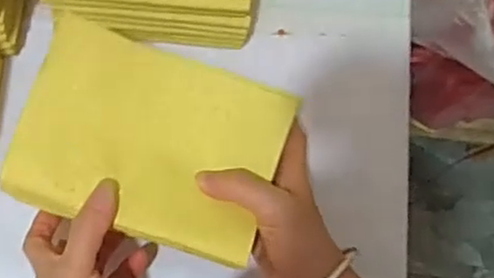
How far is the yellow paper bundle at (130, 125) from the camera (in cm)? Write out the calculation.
Endpoints: (28, 91), (271, 180)
True size: about 15.7 cm
Size in the image = sqrt((271 - 28)^2 + (180 - 91)^2) = 259 px
Focal length: about 670 px
Depth = focal length * true size / size in the image = 670 * 15.7 / 259 = 40.6 cm
